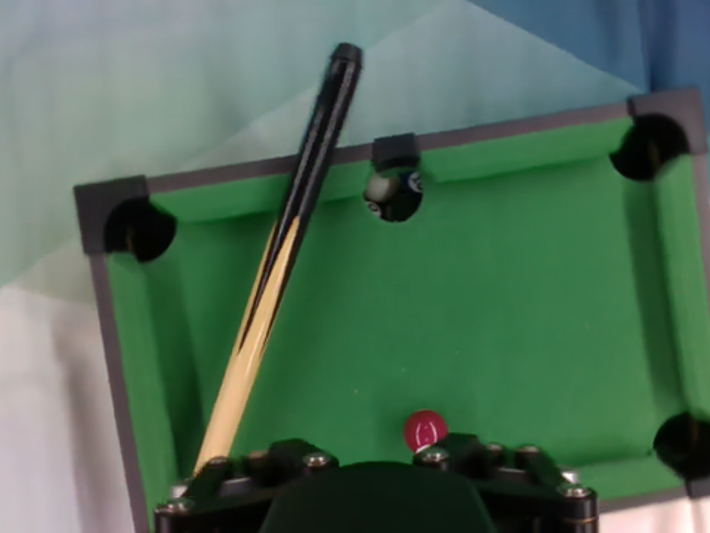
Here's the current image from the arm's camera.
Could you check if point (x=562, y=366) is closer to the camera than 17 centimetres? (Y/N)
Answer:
N.
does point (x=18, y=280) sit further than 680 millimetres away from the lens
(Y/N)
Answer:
N.
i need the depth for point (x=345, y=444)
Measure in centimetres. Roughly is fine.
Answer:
About 39 centimetres.
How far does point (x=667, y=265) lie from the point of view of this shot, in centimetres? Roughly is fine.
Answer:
About 37 centimetres.
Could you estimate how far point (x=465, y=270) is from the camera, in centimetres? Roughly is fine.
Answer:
About 39 centimetres.
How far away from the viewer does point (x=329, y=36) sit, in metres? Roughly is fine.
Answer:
About 0.44 metres.
